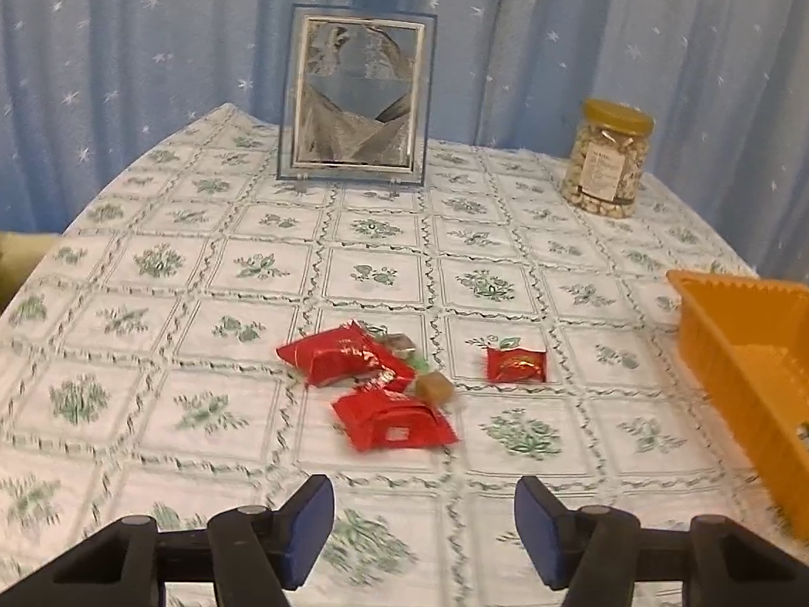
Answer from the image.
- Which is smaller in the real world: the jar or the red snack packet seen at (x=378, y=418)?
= red snack packet
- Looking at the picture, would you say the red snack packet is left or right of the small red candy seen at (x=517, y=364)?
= left
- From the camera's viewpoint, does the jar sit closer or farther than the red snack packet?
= farther
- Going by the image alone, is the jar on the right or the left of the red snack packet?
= right
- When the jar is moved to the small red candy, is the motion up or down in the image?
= down
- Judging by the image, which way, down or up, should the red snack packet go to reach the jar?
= up
